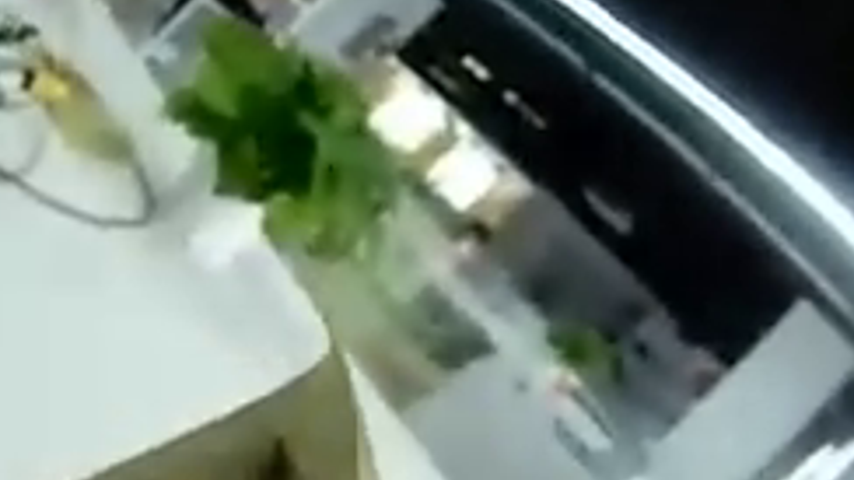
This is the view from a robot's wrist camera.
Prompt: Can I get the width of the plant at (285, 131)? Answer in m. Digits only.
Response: 0.200

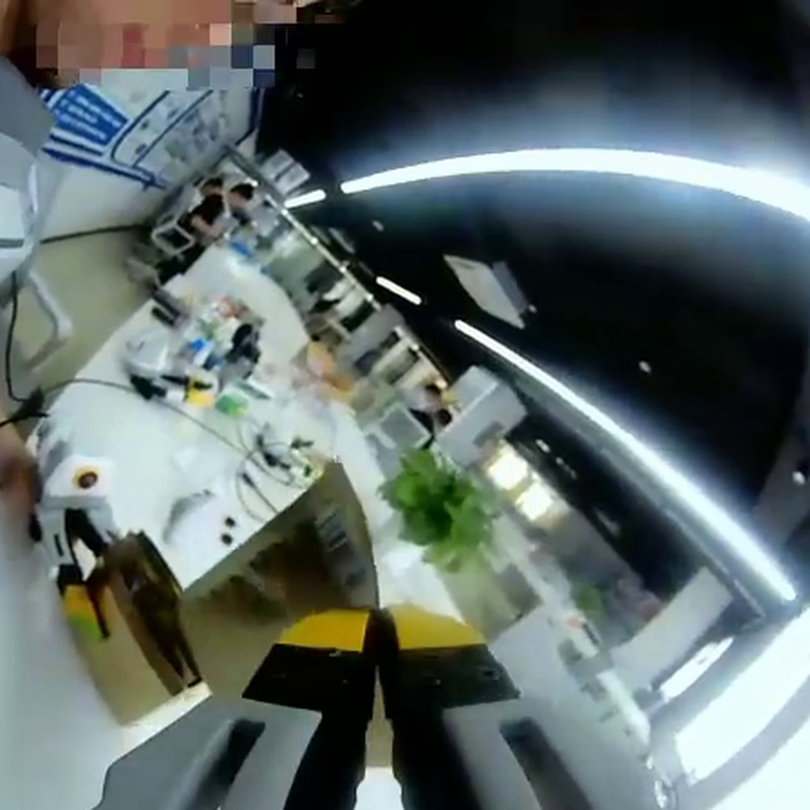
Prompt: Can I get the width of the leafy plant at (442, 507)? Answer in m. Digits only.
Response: 0.208

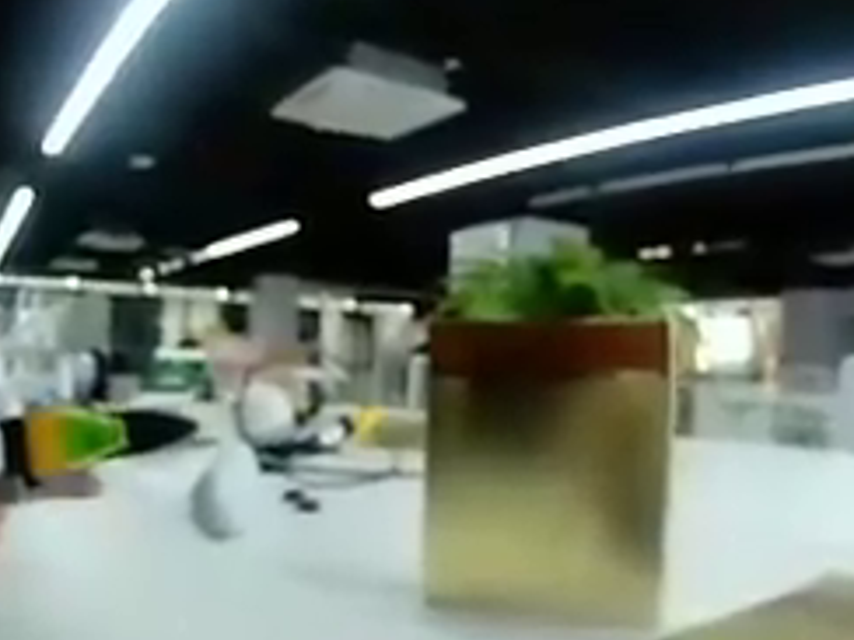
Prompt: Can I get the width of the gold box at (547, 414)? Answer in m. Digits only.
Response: 0.116

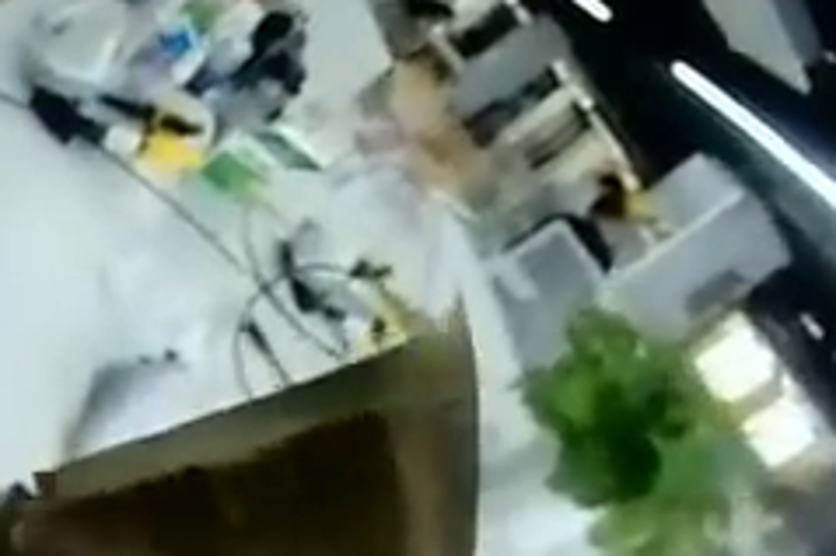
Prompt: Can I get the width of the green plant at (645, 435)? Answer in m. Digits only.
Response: 0.219

